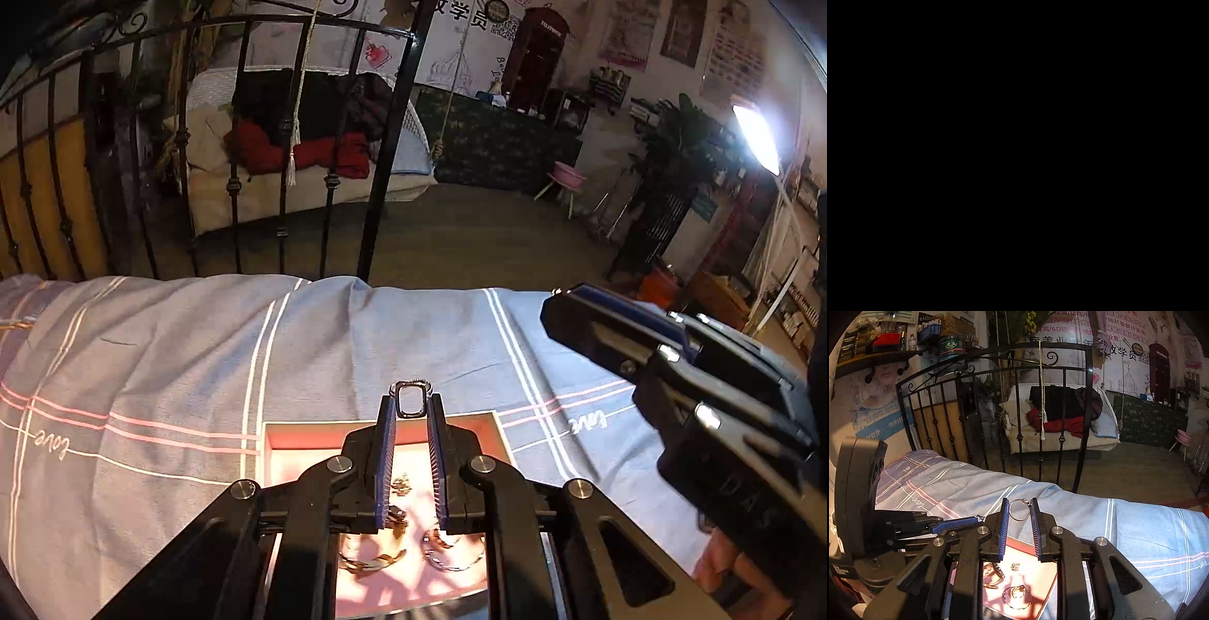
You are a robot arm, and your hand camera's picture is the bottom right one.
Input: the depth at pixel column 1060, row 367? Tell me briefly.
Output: Roughly 52.9 centimeters from the viewpoint.
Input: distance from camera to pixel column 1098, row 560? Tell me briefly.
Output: 5.3 centimeters from the camera.
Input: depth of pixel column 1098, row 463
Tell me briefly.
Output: About 143.9 centimeters.
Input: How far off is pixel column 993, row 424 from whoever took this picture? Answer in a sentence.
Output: It's about 196.5 centimeters away.
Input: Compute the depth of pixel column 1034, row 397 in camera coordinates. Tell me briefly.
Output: 129.9 centimeters or so.
